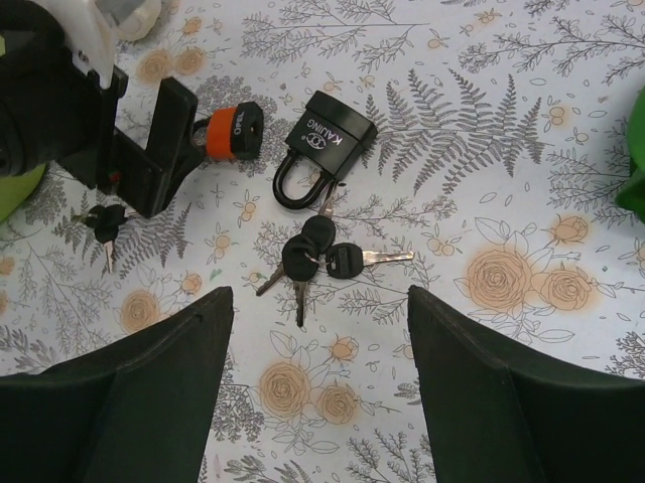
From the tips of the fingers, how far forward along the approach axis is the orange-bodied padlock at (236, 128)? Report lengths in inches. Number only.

7.5

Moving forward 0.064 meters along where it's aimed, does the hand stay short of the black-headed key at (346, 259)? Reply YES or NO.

YES

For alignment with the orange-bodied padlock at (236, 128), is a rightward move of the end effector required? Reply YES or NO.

NO

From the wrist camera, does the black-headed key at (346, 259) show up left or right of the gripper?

right

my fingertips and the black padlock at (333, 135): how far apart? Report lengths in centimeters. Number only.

17.3

